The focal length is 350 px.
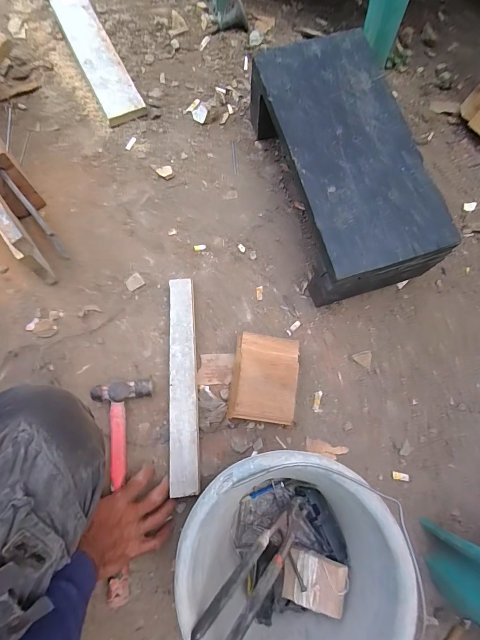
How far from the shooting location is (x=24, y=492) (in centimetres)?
28.3

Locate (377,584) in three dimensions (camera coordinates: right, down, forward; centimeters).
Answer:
(16.3, 31.4, 40.9)

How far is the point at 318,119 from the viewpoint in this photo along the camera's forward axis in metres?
0.53

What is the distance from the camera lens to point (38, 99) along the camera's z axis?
684 mm

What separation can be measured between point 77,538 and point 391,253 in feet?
1.64

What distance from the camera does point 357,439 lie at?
0.56 metres

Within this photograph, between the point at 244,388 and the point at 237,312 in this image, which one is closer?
the point at 244,388

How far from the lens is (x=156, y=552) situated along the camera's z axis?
1.726ft

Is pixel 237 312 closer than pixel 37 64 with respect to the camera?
Yes

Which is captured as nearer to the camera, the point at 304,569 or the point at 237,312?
the point at 304,569

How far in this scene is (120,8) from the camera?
2.376 feet

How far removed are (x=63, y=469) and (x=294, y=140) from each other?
526mm

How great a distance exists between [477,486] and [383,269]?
1.241 ft

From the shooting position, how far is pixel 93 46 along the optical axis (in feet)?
2.27

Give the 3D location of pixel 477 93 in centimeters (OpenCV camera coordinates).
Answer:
(43.1, -41.0, 62.5)

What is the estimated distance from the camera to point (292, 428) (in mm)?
571

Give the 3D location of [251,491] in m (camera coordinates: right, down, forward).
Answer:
(0.017, 0.267, 0.536)

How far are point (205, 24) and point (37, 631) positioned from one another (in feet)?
3.26

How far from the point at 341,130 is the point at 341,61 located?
0.12 m

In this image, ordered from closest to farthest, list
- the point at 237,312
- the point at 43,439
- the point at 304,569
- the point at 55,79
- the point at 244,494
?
the point at 43,439 → the point at 304,569 → the point at 244,494 → the point at 237,312 → the point at 55,79

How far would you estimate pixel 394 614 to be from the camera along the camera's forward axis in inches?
14.53

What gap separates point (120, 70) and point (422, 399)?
83.1cm

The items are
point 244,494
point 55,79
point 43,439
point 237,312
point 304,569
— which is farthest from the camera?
point 55,79
